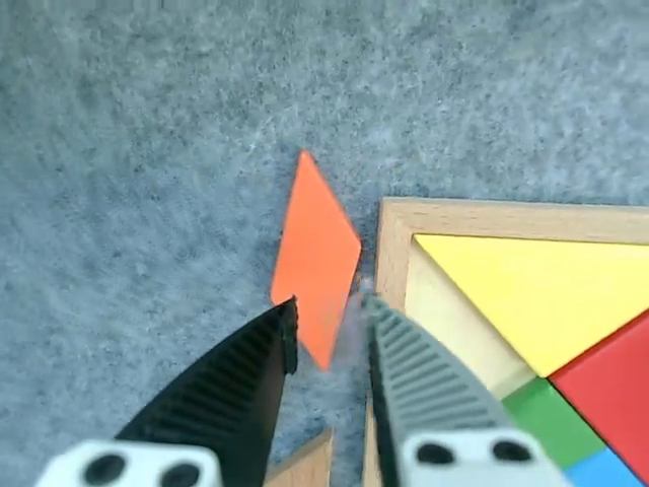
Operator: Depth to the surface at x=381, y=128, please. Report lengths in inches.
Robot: around 5.6 inches
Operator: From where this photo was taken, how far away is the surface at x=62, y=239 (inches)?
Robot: around 6.2 inches
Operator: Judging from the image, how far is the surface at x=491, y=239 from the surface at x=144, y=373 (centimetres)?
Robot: around 13.3 centimetres
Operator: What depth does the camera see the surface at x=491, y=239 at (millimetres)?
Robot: around 143 millimetres
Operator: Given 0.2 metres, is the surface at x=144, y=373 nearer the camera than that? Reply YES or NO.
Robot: YES
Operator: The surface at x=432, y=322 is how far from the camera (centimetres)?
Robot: around 15.9 centimetres
